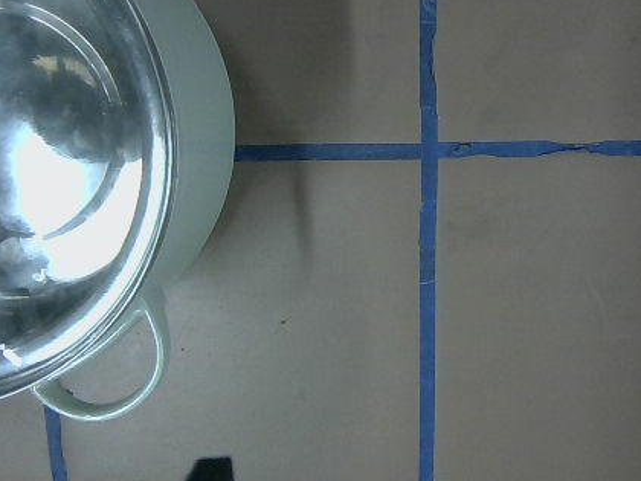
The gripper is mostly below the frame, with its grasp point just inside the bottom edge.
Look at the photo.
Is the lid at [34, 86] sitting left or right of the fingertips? Left.
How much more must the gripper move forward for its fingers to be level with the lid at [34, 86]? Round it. 0.23 meters.
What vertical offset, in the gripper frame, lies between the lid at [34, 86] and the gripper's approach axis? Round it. Up: 0.11 meters.
